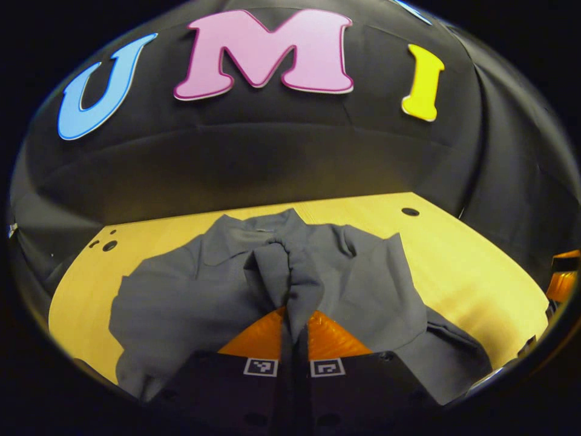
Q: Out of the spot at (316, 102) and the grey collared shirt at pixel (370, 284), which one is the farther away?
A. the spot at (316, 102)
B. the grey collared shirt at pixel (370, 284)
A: A
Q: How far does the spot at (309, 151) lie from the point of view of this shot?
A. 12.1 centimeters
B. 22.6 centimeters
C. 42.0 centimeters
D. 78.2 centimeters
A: C
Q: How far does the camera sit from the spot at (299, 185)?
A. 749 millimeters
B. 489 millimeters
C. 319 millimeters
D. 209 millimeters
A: B
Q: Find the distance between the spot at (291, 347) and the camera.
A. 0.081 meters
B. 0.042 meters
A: A
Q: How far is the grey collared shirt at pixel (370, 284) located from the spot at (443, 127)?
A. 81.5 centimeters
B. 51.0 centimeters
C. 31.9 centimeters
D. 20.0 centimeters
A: B
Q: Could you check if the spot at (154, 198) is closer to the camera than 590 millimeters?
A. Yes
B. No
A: A
